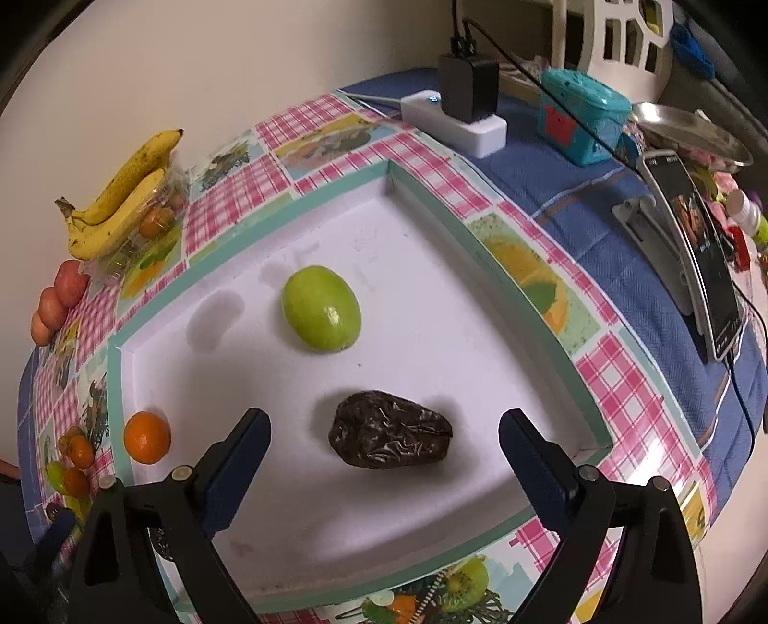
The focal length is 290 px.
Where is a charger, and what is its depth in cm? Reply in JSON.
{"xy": [461, 115], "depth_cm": 20.8}
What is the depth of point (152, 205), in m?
0.240
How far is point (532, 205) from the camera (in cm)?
19.1
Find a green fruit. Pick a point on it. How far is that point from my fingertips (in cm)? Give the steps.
Where the fingertips would meet: pixel (384, 410), depth ≈ 12.9 cm
Green fruit: pixel (320, 308), depth ≈ 14.4 cm
Forward = object depth - fingertip depth = 14.4 - 12.9 = 1.5 cm
Right of the fingertips ≈ -3.2 cm
Down from the fingertips ≈ -4.7 cm
Straight-line distance = √(forward² + right² + down²) = √(1.5² + (-3.2)² + (-4.7)²) = 5.9 cm
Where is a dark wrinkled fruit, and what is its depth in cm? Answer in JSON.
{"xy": [391, 436], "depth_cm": 12.5}
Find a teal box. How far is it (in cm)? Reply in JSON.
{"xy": [593, 148], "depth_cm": 18.6}
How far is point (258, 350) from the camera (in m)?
0.180
